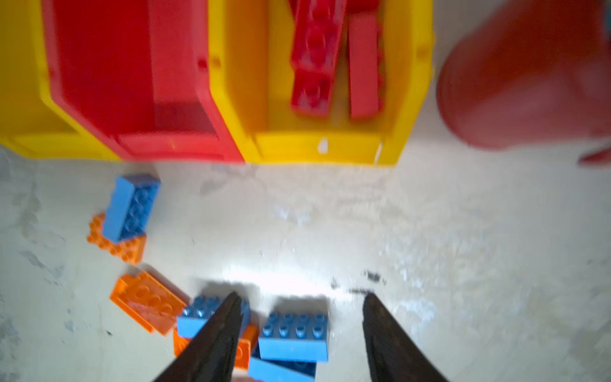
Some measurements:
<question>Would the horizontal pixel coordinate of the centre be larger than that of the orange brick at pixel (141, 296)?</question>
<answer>yes</answer>
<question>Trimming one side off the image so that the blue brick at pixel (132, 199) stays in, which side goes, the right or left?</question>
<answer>right</answer>
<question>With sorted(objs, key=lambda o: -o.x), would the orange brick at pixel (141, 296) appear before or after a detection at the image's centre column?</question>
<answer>after</answer>
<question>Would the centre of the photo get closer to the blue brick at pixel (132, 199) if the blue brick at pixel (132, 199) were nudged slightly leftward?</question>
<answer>no</answer>
